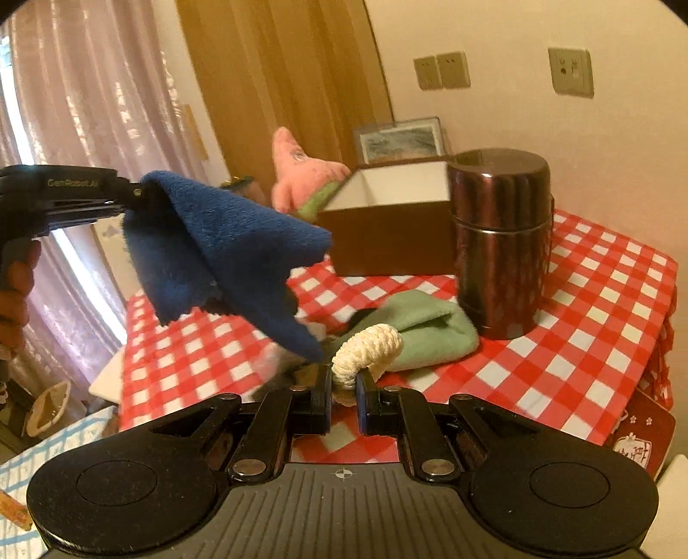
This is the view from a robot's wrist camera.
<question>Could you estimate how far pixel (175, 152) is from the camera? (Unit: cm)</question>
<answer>127.7</answer>
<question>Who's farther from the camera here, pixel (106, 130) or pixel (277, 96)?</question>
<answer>pixel (106, 130)</answer>
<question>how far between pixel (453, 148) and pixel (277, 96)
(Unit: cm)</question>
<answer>46.1</answer>
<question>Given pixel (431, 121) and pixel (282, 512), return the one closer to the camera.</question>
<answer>pixel (282, 512)</answer>
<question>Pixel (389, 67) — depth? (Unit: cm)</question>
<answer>73.3</answer>
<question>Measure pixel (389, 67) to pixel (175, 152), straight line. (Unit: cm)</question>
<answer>108.0</answer>
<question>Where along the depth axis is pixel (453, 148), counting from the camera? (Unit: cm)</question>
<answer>72.4</answer>
